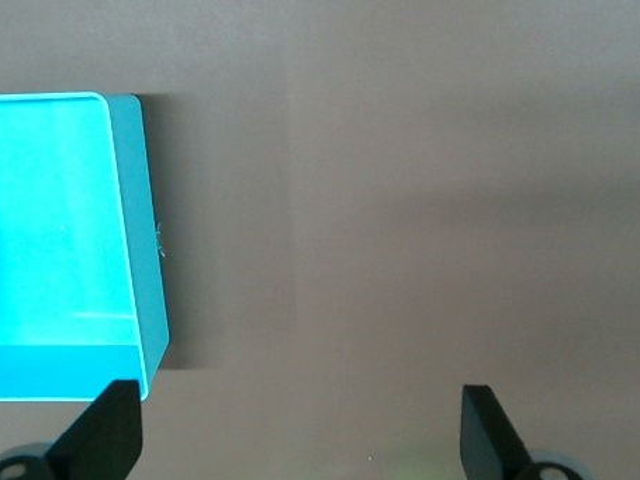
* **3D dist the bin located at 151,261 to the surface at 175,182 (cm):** 9.2
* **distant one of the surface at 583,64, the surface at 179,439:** surface at 179,439
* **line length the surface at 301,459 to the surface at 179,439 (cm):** 16.1
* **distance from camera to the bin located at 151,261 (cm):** 61.9
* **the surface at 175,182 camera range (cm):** 61.3
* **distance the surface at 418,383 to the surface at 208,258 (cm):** 29.7
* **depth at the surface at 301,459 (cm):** 72.4
